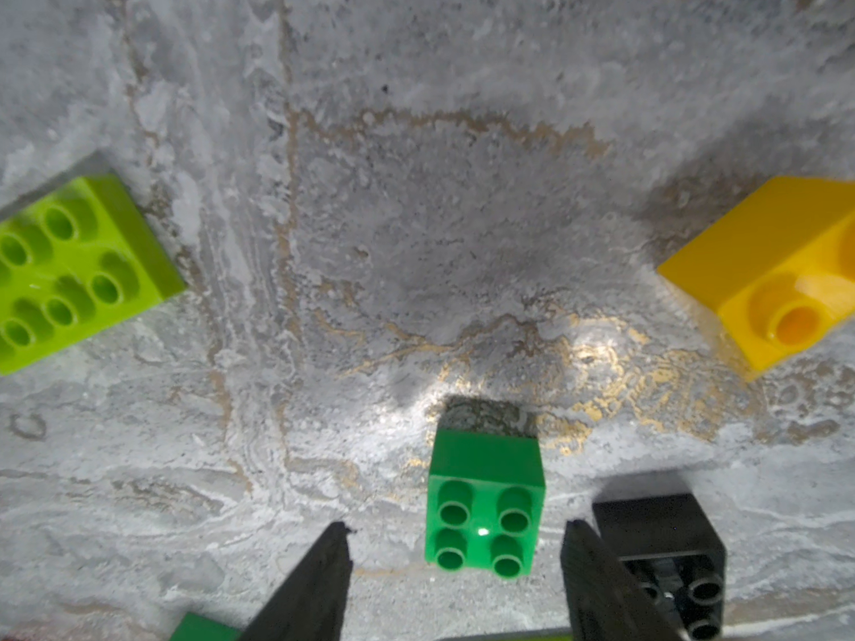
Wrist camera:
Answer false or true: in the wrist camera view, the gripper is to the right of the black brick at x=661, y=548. false
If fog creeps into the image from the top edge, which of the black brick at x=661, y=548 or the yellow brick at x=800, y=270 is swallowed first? the yellow brick
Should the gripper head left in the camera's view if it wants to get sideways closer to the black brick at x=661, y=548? no
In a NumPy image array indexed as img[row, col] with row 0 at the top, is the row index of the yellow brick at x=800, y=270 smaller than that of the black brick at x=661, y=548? yes
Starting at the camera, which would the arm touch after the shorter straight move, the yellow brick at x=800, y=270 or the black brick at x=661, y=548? the yellow brick
